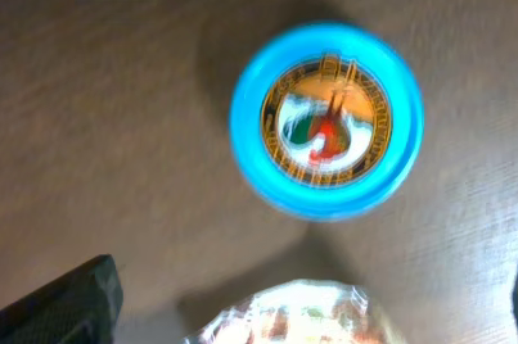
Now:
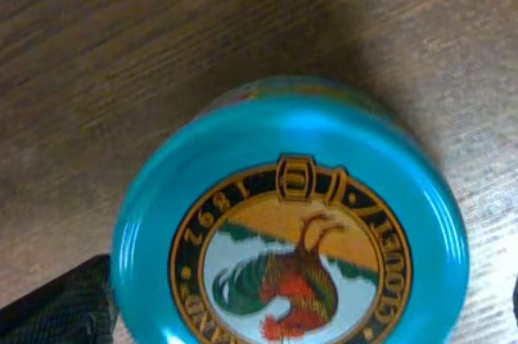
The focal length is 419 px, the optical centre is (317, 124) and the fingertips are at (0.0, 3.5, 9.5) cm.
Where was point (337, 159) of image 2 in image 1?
[352, 56]
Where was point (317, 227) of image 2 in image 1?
[341, 95]
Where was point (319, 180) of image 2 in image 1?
[342, 67]
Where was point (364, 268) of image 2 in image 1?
[366, 118]
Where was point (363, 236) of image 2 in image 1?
[364, 101]
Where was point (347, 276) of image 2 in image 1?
[357, 124]
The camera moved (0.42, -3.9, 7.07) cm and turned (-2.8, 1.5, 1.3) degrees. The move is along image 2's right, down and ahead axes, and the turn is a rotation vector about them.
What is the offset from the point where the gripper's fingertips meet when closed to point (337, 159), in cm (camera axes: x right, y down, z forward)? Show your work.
In image 1: (352, 56)
Lens distortion: small
Corrected for the turn = (352, 56) rotated by (2.8, -1.5, -1.3) degrees = (339, 34)
Parallax in y = 34 - 159 = -125 px
Pixels from centre = 34 - 124 = -90 px
Depth = (focal length * move down - pixels from centre * move ahead) / parallax = (419 * (-3.9) - (-90) * 7.07) / (-125) = (-1634.1 - (-636.3)) / (-125) = -997.8 / (-125) = 8.0 cm
Right of the camera = (x - centre x) * depth / focal length = (337 - 317) * 8.0 / 419 = 0.4 cm
Down from the camera = (y - centre y) * depth / focal length = (159 - 124) * 8.0 / 419 = 0.7 cm
Offset = (right, down, depth) - fingertips = (0.4, 0.7, 8.0) - (0.0, 3.5, 9.5) = (0.4, -2.8, -1.5) cm
Between the fingers? no
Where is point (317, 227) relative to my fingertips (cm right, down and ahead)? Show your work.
In image 1: (341, 95)
Lens distortion: small
Corrected for the turn = (341, 95) rotated by (2.8, -1.5, -1.3) degrees = (329, 74)
Parallax in y = 74 - 227 = -153 px
Pixels from centre = 74 - 124 = -50 px
Depth = (focal length * move down - pixels from centre * move ahead) / parallax = (419 * (-3.9) - (-50) * 7.07) / (-153) = (-1634.1 - (-353.5)) / (-153) = -1280.6 / (-153) = 8.4 cm
Right of the camera = (x - centre x) * depth / focal length = (317 - 317) * 8.4 / 419 = 0.0 cm
Down from the camera = (y - centre y) * depth / focal length = (227 - 124) * 8.4 / 419 = 2.1 cm
Offset = (right, down, depth) - fingertips = (0.0, 2.1, 8.4) - (0.0, 3.5, 9.5) = (0.0, -1.4, -1.1) cm
Between the fingers? maybe
